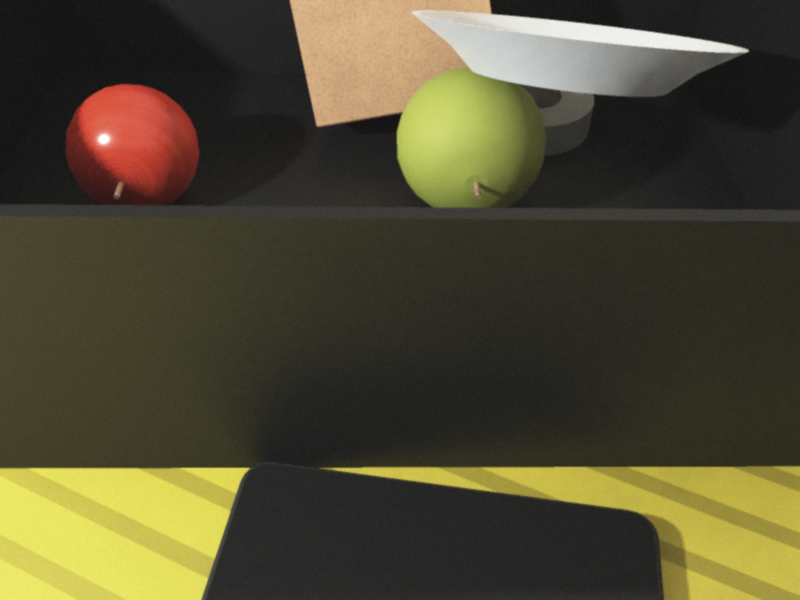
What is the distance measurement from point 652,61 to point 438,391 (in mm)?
146

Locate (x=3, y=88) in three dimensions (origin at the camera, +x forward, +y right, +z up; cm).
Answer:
(45.4, -20.8, 11.1)

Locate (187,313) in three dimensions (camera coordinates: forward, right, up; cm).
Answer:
(27.1, -6.7, -0.4)

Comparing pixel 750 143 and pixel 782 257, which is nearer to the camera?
pixel 782 257

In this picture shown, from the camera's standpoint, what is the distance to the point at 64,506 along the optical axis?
1.029 ft

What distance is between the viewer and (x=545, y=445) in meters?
0.322

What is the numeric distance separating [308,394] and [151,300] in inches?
2.53

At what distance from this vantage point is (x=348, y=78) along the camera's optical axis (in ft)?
1.480

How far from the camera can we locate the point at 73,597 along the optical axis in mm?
288

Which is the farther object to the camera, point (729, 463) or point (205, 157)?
point (205, 157)

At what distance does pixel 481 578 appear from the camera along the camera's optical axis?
0.288 metres

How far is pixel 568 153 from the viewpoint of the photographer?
0.482 metres

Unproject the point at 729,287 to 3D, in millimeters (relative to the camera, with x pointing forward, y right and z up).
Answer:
(268, 102, 4)

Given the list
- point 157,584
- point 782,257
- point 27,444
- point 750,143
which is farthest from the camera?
point 750,143

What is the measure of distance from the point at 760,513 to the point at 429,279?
0.160 m

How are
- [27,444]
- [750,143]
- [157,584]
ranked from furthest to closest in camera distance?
[750,143] > [27,444] > [157,584]

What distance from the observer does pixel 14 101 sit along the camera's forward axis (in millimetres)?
468

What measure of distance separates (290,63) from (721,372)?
0.343 meters

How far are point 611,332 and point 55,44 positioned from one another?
403mm

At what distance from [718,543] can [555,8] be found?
33.1 centimetres

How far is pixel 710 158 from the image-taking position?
0.482 m

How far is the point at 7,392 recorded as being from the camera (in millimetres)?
295

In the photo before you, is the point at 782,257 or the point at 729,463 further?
the point at 729,463
